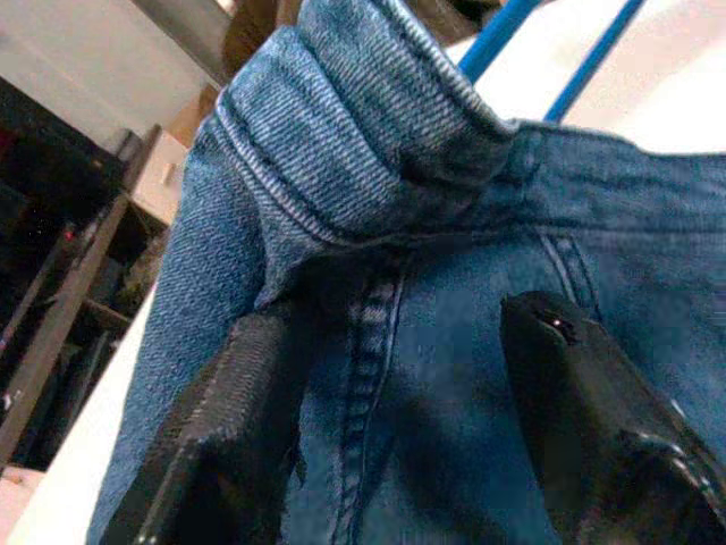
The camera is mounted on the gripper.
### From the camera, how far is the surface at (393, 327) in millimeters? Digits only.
113

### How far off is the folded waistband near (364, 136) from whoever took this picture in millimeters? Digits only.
77

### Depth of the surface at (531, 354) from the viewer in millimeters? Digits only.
83

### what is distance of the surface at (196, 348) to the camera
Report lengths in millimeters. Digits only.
96

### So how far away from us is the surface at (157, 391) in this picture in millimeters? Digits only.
96

